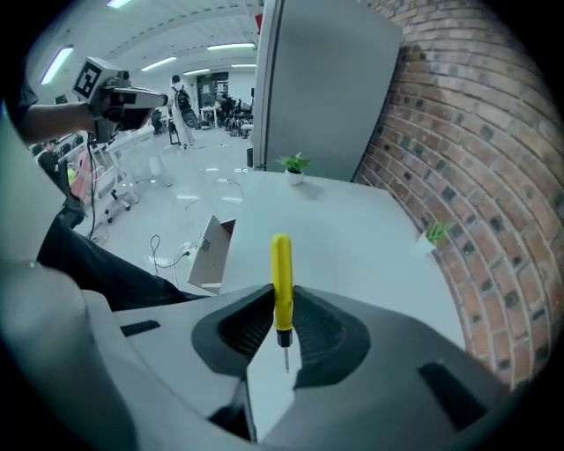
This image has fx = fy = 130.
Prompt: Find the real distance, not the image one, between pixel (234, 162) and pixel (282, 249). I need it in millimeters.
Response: 2377

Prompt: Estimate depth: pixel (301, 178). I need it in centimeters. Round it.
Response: 39

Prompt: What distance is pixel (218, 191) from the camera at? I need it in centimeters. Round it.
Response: 152

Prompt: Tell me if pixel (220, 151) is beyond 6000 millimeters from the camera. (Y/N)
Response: N

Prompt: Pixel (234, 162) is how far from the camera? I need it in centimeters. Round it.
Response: 207

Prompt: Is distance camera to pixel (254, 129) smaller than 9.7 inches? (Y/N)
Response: N

